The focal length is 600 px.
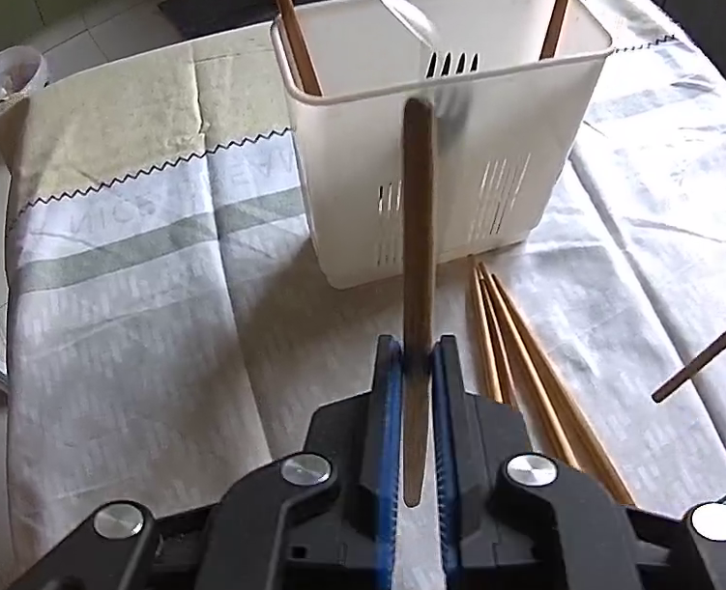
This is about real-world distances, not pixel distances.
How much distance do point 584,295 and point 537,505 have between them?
0.291 m

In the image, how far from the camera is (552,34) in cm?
25.7

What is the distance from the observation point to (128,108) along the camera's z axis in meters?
0.424

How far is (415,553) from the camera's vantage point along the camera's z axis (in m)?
0.280

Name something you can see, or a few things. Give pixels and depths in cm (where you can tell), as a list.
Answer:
- tablecloth (130,310): 34.4 cm
- white utensil basket (447,157)
- chopstick (419,244)
- fork (451,63)

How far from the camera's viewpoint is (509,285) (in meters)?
0.348

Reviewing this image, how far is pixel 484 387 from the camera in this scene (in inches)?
12.62

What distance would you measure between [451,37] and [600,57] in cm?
7.3

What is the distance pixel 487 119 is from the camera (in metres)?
0.241

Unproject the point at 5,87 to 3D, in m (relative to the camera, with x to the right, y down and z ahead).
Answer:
(-0.945, -0.497, 1.277)

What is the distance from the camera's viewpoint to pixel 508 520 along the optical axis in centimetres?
7.8

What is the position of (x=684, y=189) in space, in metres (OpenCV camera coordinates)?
(0.232, -0.071, 0.381)

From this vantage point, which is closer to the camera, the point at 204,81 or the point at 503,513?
the point at 503,513

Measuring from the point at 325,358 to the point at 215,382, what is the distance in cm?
6.3

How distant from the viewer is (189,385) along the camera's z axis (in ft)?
1.058

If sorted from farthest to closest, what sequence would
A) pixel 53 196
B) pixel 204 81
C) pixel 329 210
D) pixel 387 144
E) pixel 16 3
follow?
pixel 16 3 → pixel 204 81 → pixel 53 196 → pixel 329 210 → pixel 387 144

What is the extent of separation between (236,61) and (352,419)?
41.3cm

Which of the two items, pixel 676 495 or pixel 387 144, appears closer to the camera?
pixel 387 144
